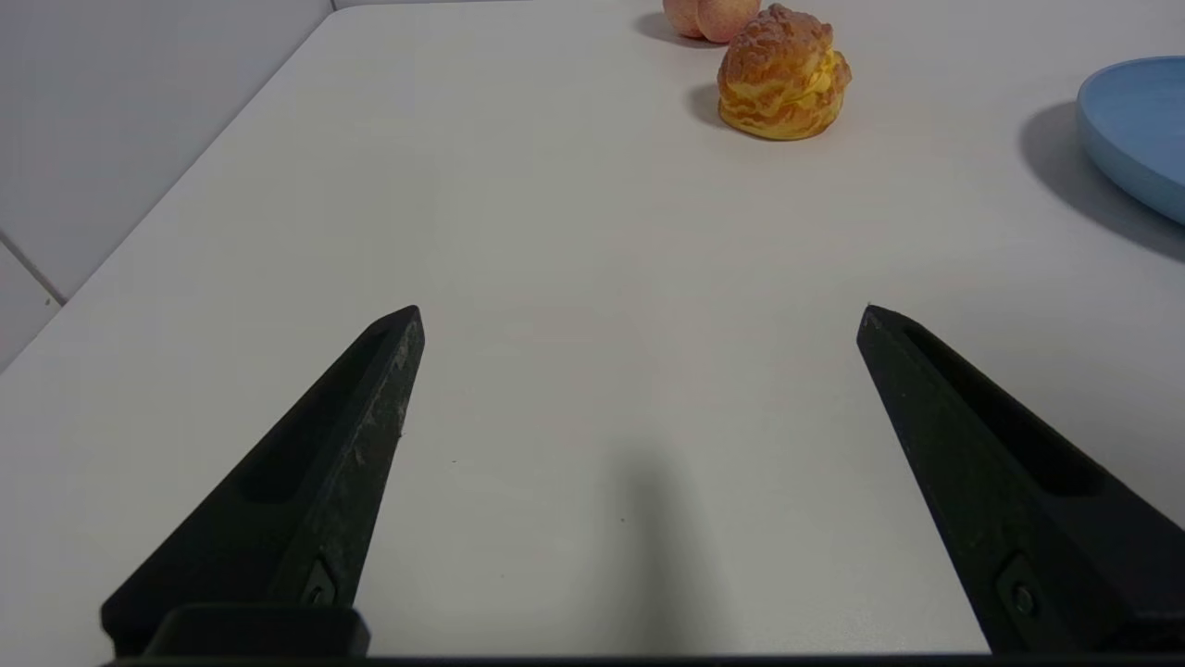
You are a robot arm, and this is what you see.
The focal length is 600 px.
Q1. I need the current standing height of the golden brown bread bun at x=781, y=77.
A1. 5.8 cm

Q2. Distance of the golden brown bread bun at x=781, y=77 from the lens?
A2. 32.6 cm

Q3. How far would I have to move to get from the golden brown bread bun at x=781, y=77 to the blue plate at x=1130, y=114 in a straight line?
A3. 20.9 cm

